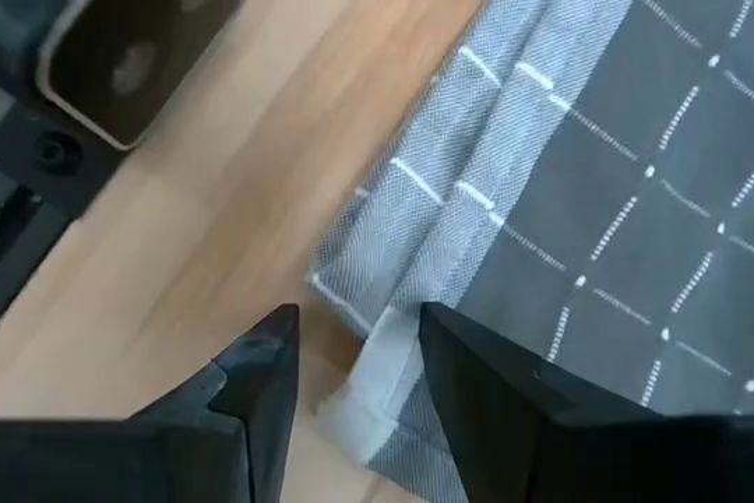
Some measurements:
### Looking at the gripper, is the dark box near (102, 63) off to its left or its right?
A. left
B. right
A. left

